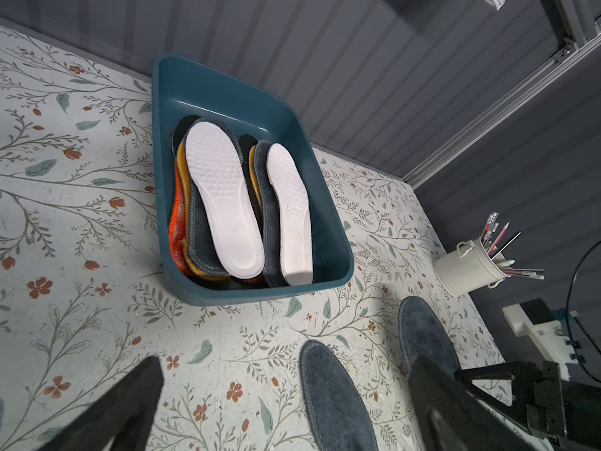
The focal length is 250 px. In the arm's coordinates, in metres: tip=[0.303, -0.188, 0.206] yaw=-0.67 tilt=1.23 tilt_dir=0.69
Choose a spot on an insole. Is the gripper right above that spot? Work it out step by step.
Insole: at (296, 238)
Spot straight below the gripper: (174, 416)
Offset right in the picture ≈ 0.098 m
Offset up in the picture ≈ 0.182 m
Picture right, in the arm's axes = (cos(yaw), sin(yaw)) = (cos(-0.67), sin(-0.67)) = (0.784, -0.621)
Picture up, in the arm's axes = (-sin(yaw), cos(yaw)) = (0.621, 0.784)
Move = offset right * picture right + offset up * picture up = 0.098 * (0.784, -0.621) + 0.182 * (0.621, 0.784) = (0.190, 0.082) m
Target = tip + move = (0.303, -0.188) + (0.190, 0.082) = (0.493, -0.106) m
Distance to move = sqrt(0.190^2 + 0.082^2) = 0.207 m
Lined up (within 0.02 m)? 0.207 >= 0.02, so no
